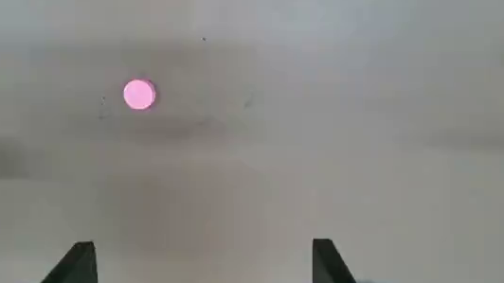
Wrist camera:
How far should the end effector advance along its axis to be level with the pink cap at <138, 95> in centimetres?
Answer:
32.1 centimeters along the approach axis.
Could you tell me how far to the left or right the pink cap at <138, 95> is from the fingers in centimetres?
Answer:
It's 10.7 centimeters to the left.
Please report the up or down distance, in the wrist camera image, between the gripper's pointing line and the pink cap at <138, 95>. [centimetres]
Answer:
Approximately 4.2 centimeters up.
